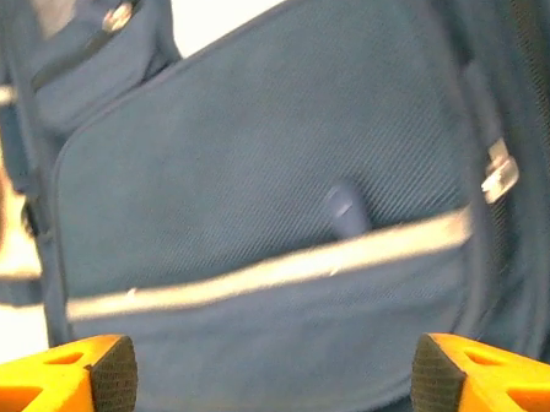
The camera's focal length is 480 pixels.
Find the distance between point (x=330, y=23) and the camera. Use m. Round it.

About 0.18 m.

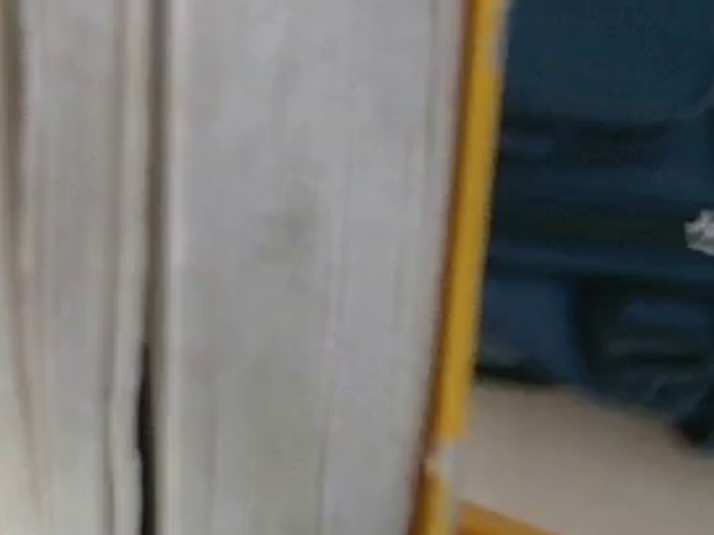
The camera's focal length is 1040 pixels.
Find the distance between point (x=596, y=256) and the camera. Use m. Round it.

About 0.31 m.

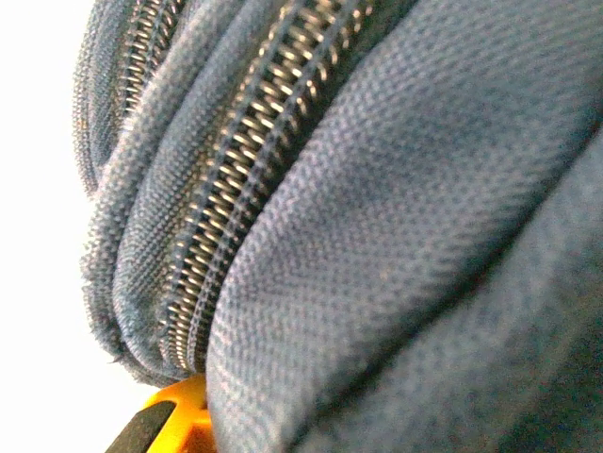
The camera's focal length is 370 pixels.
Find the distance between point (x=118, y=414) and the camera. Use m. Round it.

About 0.57 m.

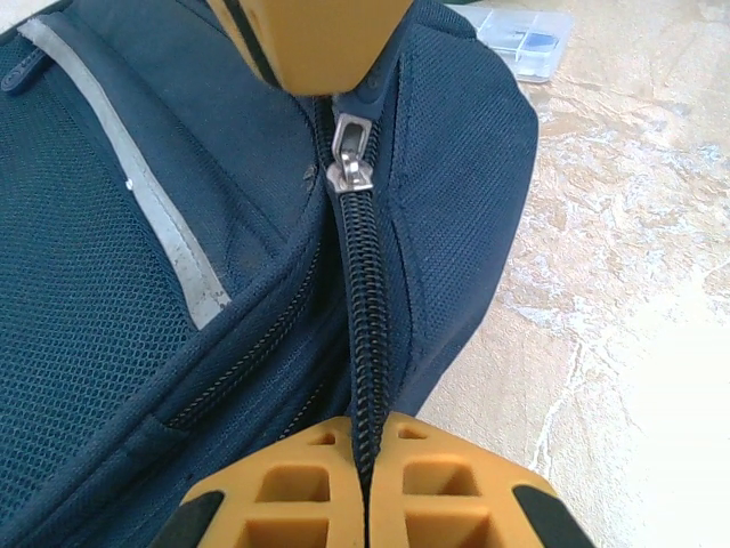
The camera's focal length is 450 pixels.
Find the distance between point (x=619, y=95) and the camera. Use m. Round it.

About 0.23 m.

